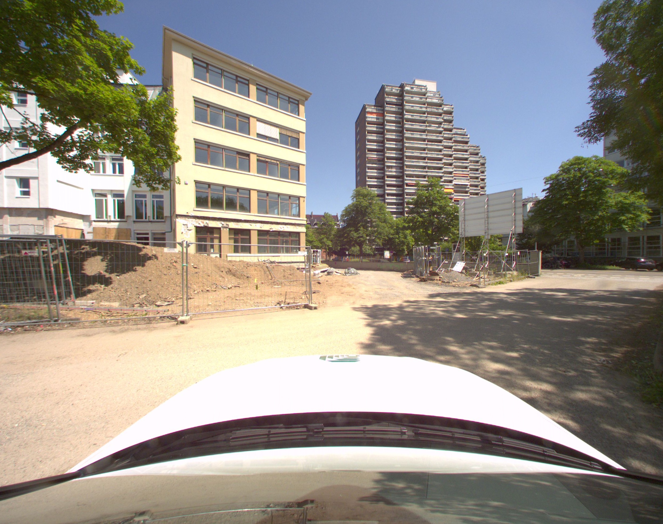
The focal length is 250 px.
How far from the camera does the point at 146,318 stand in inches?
260

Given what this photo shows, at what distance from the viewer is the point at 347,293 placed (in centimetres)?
1121

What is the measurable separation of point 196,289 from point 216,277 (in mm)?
2880

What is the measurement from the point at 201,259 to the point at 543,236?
136ft

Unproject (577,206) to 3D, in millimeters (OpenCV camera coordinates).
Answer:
(28974, -6461, 29811)

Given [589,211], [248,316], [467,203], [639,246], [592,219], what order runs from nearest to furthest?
[248,316], [467,203], [589,211], [592,219], [639,246]

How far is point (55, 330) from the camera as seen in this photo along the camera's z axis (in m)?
5.39

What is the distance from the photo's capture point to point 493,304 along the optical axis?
27.4 ft

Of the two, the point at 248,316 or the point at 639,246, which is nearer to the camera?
the point at 248,316

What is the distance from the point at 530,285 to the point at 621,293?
3.56 meters

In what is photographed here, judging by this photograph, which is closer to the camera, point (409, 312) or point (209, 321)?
point (209, 321)

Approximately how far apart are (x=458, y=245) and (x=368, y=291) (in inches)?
1462

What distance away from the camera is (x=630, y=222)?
28667 mm

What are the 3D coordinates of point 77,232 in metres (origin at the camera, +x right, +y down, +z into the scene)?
(-26.45, -2.83, 25.38)

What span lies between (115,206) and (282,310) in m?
29.6

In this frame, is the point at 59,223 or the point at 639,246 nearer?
the point at 59,223

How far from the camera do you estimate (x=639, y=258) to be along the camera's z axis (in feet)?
89.5

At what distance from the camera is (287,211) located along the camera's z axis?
3347 cm

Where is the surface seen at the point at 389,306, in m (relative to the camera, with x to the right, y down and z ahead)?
(1.75, 1.50, 8.18)

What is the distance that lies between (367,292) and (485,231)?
1502cm

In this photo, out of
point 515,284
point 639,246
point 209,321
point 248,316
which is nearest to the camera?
point 209,321

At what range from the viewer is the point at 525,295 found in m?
10.2

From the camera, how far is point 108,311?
7.18 meters
